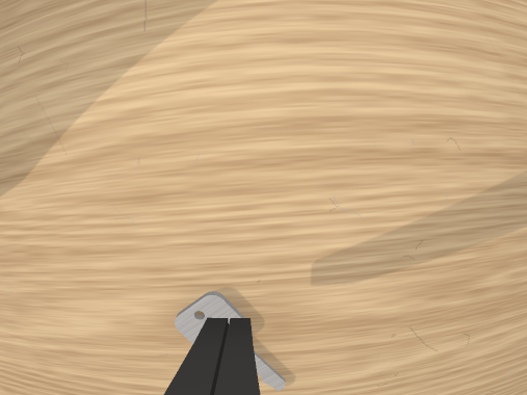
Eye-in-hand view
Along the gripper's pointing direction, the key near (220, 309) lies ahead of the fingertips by 1.4 cm.
